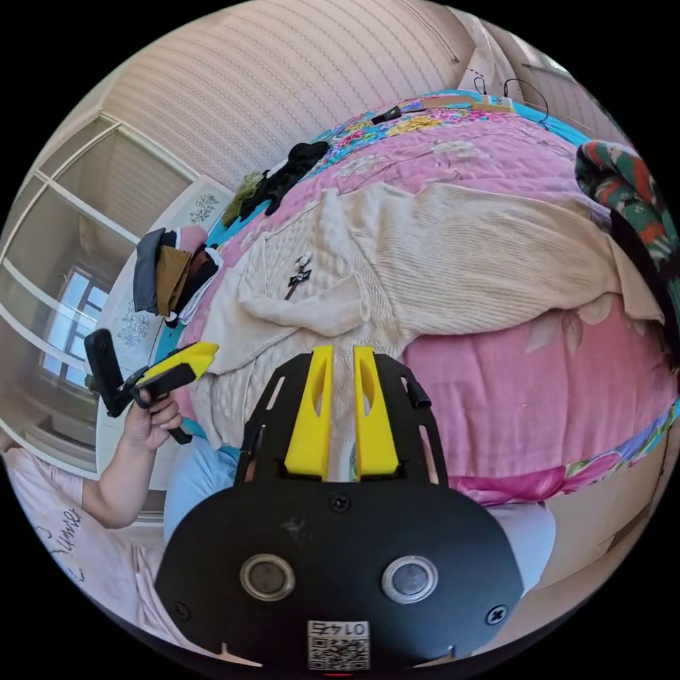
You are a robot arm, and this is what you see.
| the spot at (252, 200) camera distance (millimetres) | 773 |
| the spot at (443, 344) depth value (millimetres) | 164 |
| camera-to-spot at (214, 314) distance (millimetres) | 433 |
| camera-to-spot at (290, 198) distance (millimetres) | 532 |
| depth reading for the spot at (422, 300) (millimetres) | 187 |
| the spot at (433, 351) camera range (millimetres) | 168 |
| camera depth of the spot at (507, 281) (millimetres) | 144 |
| 3D dist the spot at (443, 344) to the spot at (507, 281) (millimetres) | 94 |
